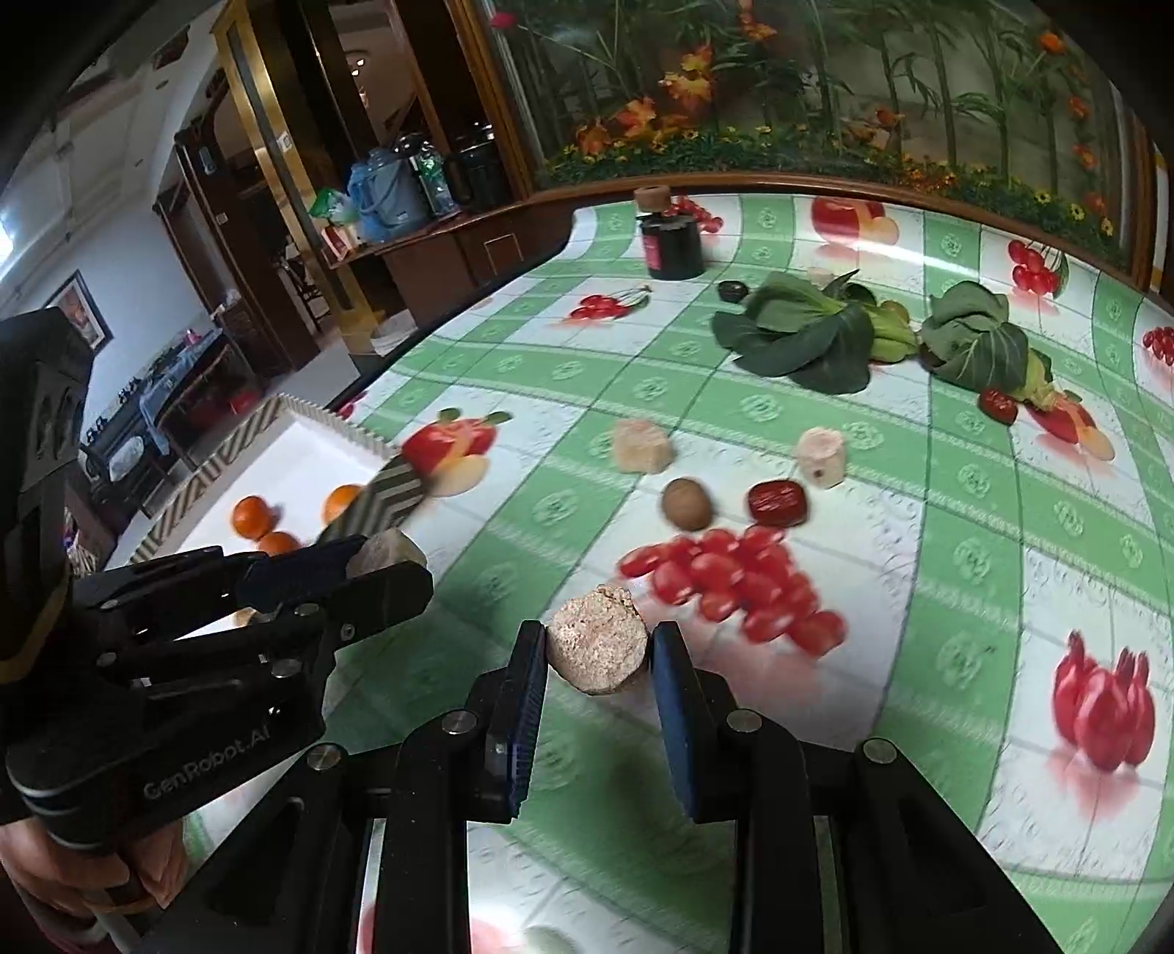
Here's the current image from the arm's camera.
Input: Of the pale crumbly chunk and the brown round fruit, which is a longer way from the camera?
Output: The brown round fruit.
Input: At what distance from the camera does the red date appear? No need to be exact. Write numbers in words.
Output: Seventeen centimetres.
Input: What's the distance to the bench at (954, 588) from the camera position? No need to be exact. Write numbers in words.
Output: Fourteen centimetres.
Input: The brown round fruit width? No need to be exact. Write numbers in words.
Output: Two centimetres.
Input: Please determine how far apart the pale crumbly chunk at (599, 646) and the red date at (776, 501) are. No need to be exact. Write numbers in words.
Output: Ten centimetres.
